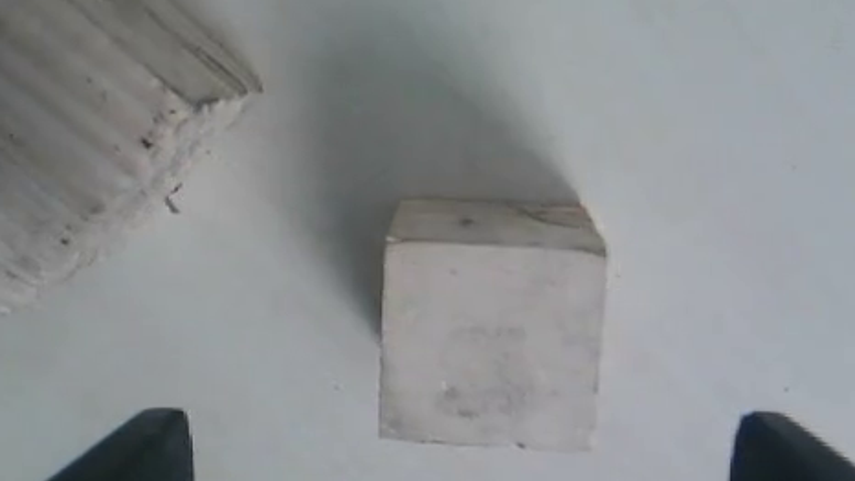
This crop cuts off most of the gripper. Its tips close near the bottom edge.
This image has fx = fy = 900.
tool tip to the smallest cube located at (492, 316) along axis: 0.042 metres
